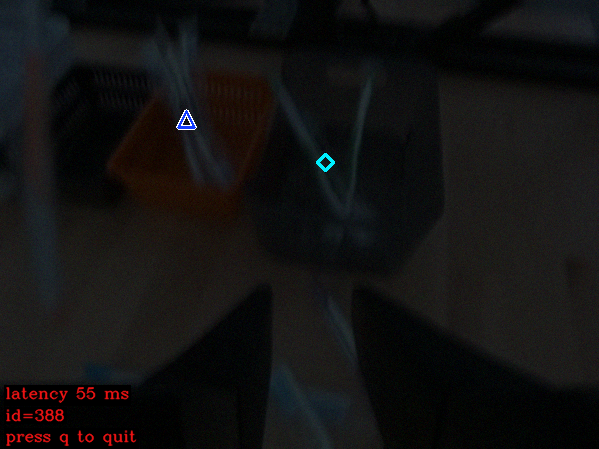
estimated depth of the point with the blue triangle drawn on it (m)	0.36
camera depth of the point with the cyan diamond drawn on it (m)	0.34
